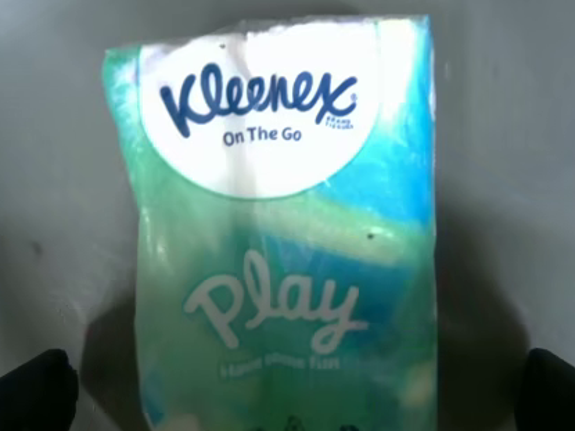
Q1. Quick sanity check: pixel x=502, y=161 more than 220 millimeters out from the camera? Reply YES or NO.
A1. NO.

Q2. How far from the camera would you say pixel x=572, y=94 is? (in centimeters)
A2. The camera is 9 centimeters from pixel x=572, y=94.

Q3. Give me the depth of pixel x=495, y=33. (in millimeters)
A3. The depth is 93 millimeters.

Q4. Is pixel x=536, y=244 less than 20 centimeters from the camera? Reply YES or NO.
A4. YES.

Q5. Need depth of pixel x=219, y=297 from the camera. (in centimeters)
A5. Somewhere near 7 centimeters.

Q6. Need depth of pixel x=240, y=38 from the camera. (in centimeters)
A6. Maybe 7 centimeters.

